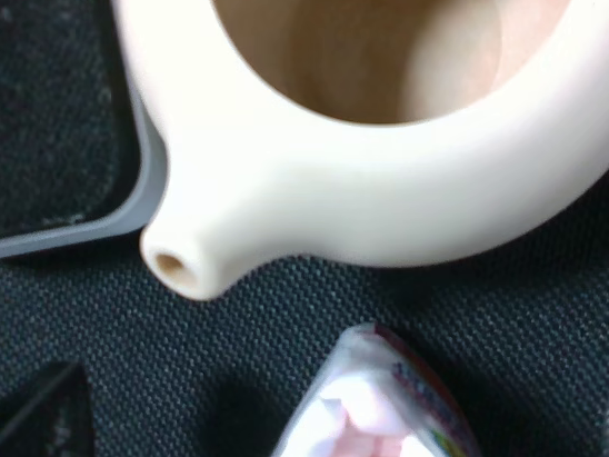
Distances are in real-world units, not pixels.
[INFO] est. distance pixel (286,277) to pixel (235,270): 5.5 cm.
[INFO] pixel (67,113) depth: 12.8 cm.
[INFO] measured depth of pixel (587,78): 9.0 cm.
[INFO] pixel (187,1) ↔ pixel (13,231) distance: 6.1 cm.
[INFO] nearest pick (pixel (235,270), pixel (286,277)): Pixel (235,270).
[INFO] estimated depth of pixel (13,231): 13.0 cm.
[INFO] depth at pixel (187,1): 9.5 cm.
